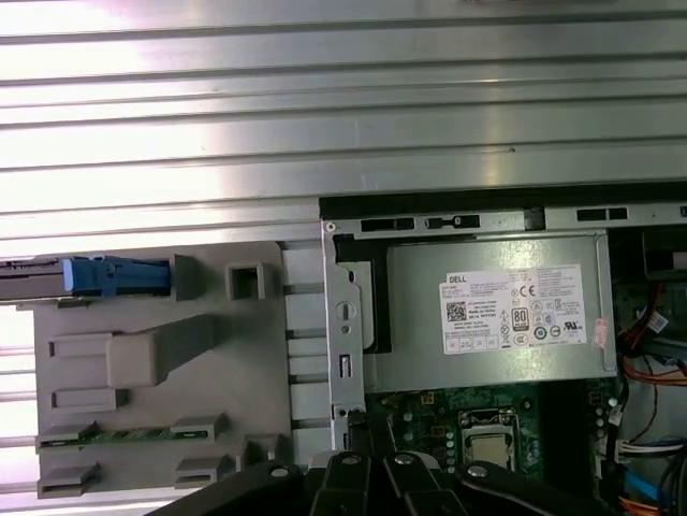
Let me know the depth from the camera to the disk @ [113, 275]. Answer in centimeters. 25.0 cm
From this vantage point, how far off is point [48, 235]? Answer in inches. 14.8 in
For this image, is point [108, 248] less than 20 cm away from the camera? no
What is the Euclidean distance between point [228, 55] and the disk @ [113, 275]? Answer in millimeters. 240 mm
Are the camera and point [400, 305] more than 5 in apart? yes
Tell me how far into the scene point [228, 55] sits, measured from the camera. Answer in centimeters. 38.4 cm
